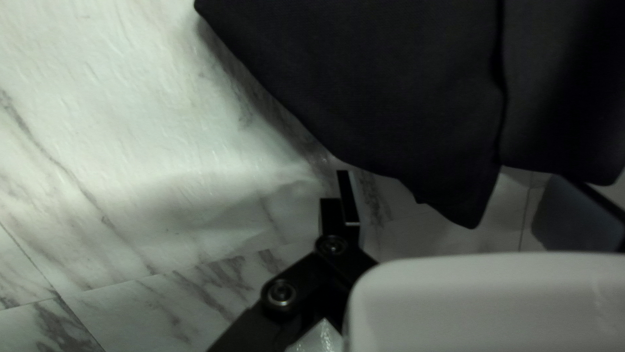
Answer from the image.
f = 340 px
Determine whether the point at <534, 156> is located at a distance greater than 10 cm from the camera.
Yes

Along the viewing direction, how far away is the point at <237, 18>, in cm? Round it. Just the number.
13

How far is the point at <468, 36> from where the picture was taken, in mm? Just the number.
119

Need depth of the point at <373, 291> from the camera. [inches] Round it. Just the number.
3

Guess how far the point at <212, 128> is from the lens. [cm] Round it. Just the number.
18

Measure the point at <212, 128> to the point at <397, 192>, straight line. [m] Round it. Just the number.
0.11

